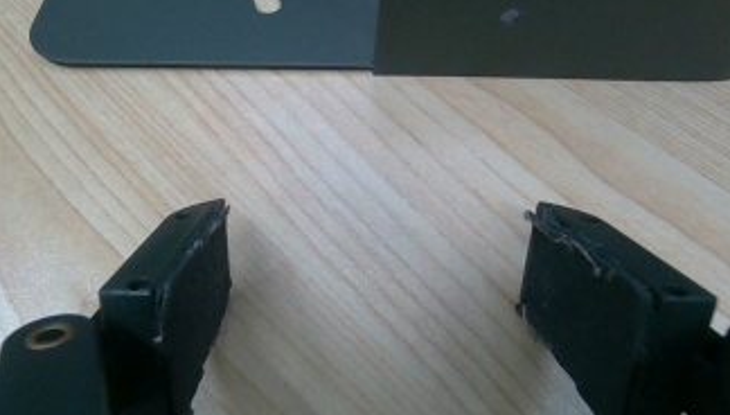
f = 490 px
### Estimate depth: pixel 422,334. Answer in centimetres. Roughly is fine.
Approximately 10 cm.

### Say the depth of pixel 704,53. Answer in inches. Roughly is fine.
Approximately 5 in.

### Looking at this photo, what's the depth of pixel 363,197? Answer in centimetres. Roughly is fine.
Approximately 12 cm.

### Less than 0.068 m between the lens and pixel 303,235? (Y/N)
N.

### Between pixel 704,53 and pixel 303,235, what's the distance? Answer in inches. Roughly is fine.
Approximately 5 in.

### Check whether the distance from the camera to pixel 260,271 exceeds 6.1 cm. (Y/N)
Y.

